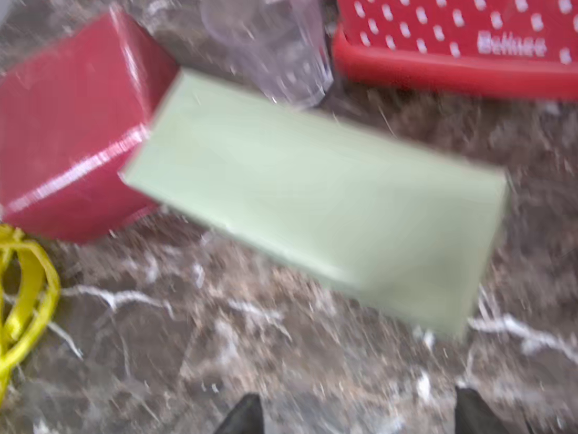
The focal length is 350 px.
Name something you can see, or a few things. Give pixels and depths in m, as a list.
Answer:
- green box [314, 206]: 0.149 m

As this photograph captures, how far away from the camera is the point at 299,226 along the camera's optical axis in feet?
0.49

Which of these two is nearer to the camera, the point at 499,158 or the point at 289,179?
the point at 289,179

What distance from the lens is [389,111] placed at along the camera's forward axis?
29.1 centimetres

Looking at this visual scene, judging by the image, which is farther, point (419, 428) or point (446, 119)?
point (446, 119)

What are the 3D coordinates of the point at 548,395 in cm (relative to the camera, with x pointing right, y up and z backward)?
(16.3, -10.5, -19.8)

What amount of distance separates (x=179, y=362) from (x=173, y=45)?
0.30 metres

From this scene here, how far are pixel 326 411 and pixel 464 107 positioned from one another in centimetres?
24.0

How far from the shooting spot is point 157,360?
30.7 cm

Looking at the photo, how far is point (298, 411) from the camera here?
10.04 inches

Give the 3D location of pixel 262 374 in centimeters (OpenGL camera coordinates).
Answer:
(-1.7, -10.8, -27.2)

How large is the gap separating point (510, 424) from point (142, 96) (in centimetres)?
32.9

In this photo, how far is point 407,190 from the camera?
13.6 centimetres

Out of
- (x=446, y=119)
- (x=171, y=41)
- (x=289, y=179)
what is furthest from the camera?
(x=171, y=41)

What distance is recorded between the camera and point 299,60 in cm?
26.8

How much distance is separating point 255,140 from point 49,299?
0.28 metres

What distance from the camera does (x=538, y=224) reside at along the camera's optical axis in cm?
22.4

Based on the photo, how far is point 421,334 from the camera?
0.24 metres
